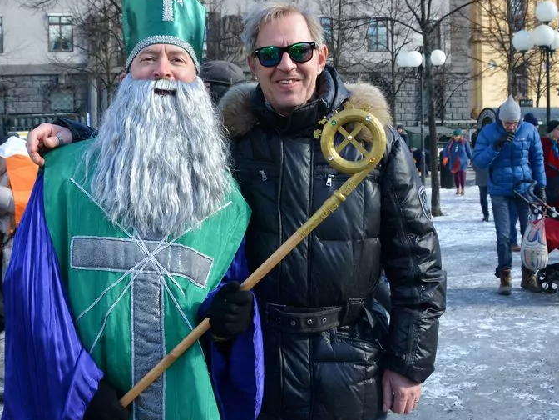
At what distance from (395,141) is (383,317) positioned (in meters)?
0.55

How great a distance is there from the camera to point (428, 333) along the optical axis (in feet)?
7.79

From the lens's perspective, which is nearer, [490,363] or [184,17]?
[184,17]

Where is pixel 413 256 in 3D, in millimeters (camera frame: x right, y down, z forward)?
(406, 140, 2382)

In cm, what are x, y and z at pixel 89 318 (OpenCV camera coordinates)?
(-53, 31, 215)

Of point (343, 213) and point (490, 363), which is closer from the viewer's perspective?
point (343, 213)

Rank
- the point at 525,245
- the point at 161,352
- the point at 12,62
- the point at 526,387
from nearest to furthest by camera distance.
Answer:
1. the point at 161,352
2. the point at 526,387
3. the point at 525,245
4. the point at 12,62

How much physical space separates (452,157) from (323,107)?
17.2 meters

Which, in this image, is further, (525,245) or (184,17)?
(525,245)

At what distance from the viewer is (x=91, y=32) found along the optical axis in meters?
15.4

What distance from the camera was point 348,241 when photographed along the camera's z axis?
7.60 feet

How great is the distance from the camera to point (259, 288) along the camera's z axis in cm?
237

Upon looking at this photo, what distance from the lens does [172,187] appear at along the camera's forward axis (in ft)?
7.22

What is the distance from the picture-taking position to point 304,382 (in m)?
2.31

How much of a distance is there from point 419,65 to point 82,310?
18919mm

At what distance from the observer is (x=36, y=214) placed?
221 centimetres

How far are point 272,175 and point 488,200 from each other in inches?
517

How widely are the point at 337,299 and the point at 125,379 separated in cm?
66

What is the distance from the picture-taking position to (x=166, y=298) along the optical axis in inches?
85.4

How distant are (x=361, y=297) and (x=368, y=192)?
0.32 m

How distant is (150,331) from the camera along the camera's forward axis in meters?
2.16

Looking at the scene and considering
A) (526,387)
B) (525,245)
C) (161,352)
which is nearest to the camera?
(161,352)

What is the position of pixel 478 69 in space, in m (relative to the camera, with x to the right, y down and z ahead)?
(11.41, -8.04, 45.46)
